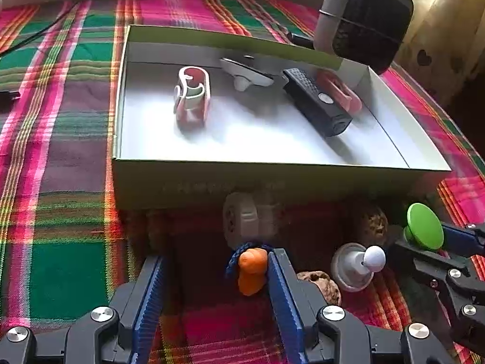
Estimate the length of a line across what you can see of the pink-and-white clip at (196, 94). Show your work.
Actual span ≈ 2.2 cm
Edge pixels: (175, 93), (209, 96)
Apparent span = √((209 − 175)² + (96 − 93)²) = 34 px
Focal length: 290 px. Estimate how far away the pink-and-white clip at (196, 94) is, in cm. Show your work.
Depth = focal length × actual span / apparent span = 290 × 2.2 / 34 = 18.8 cm
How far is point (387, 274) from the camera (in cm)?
15.1
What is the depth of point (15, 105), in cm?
17.0
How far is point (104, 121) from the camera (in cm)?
17.5
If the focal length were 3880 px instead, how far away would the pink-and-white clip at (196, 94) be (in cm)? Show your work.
Depth = focal length × actual span / apparent span = 3880 × 2.2 / 34 = 251.1 cm
